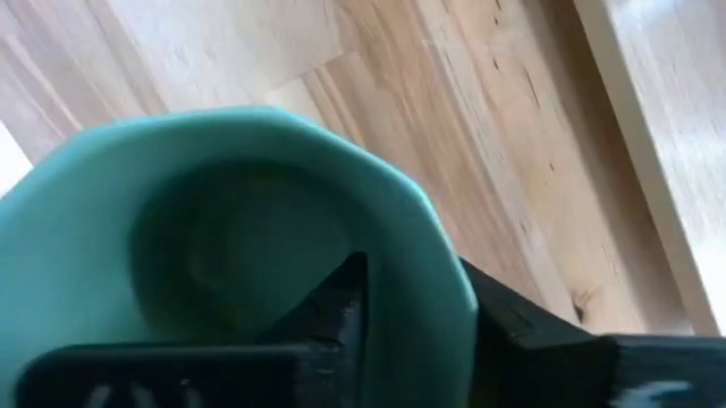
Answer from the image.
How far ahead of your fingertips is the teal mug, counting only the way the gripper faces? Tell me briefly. Roughly 2.7 centimetres ahead of the tips.
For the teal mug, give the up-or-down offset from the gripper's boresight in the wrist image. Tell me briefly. 0.6 centimetres up.
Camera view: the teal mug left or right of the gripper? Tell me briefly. Left!
